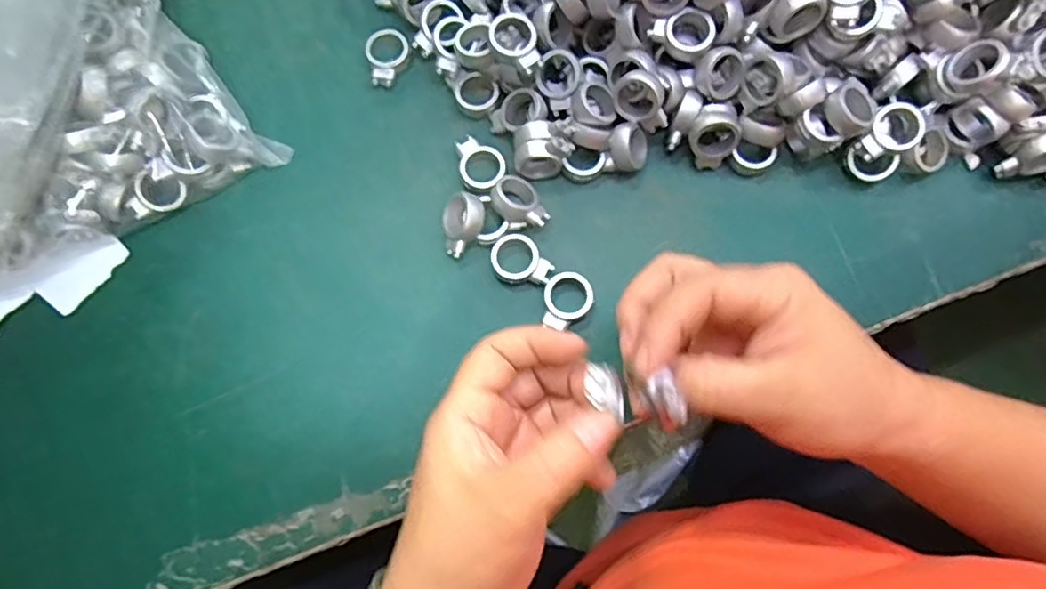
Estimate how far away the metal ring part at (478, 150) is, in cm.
33.6
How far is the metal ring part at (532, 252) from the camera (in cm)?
32.3
